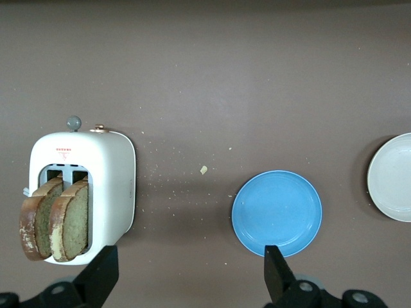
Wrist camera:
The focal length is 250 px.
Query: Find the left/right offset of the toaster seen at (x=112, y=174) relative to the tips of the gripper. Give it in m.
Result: left by 0.15
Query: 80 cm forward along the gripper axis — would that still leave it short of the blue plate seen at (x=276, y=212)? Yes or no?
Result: no
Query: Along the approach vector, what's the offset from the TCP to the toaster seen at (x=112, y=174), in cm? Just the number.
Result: 26
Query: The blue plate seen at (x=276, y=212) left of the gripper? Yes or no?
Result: no
